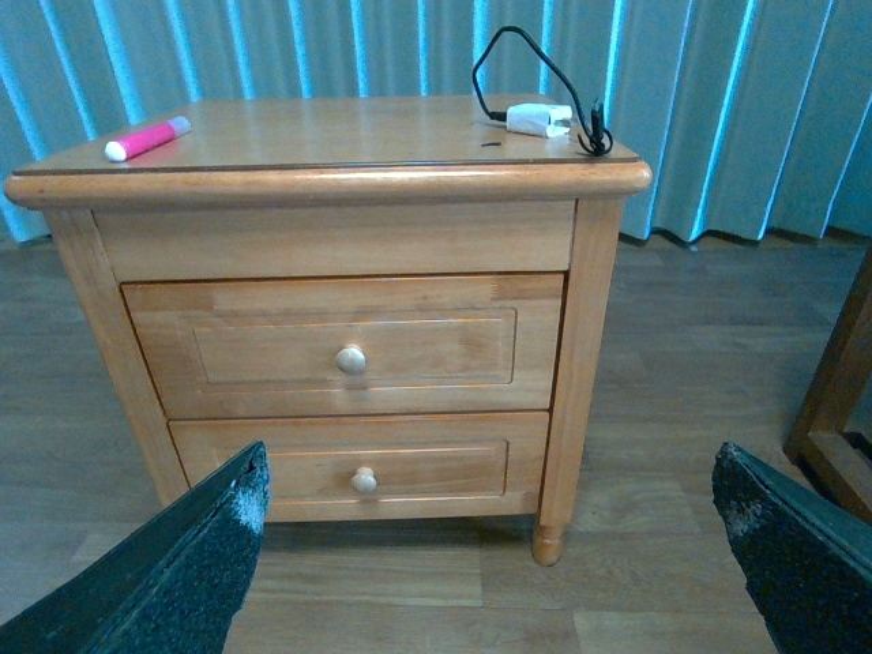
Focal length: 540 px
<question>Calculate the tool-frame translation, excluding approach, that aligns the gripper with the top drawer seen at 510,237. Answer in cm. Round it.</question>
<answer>right: 5 cm, then down: 8 cm</answer>
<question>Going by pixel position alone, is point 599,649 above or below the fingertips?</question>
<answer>below</answer>
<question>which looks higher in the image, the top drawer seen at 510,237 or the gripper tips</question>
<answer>the top drawer seen at 510,237</answer>
